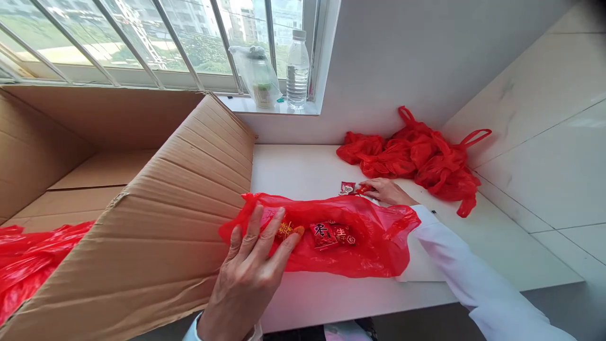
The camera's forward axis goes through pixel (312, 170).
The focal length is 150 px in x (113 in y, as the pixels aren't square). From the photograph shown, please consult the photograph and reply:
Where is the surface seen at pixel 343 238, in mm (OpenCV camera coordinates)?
(69, 199, 330)

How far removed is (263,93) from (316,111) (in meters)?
0.178

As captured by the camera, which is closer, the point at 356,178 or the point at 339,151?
the point at 339,151

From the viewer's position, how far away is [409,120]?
538mm

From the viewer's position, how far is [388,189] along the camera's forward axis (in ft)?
1.208

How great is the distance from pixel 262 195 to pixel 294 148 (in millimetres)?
401

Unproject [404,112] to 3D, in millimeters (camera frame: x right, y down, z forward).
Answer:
(321, -265, 520)

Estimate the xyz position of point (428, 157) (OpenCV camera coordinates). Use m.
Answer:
(0.391, -0.056, 0.502)

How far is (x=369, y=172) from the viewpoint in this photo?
48.2cm

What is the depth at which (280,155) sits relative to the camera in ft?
1.823

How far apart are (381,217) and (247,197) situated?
0.261 metres

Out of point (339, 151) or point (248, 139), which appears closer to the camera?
point (248, 139)

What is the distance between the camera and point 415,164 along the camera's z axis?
51.1 centimetres

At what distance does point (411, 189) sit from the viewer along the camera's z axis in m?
0.488

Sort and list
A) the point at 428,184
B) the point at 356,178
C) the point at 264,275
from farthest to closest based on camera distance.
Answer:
the point at 356,178 → the point at 428,184 → the point at 264,275

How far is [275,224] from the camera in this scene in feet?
0.613

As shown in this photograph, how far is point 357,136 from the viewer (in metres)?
0.562

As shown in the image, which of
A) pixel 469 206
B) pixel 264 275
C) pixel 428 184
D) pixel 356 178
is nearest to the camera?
pixel 264 275

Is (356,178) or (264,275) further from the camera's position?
(356,178)

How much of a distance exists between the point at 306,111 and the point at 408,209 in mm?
485

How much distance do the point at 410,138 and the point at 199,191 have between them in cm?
68.4

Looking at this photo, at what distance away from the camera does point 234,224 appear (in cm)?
17.3

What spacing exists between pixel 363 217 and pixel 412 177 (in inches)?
12.81
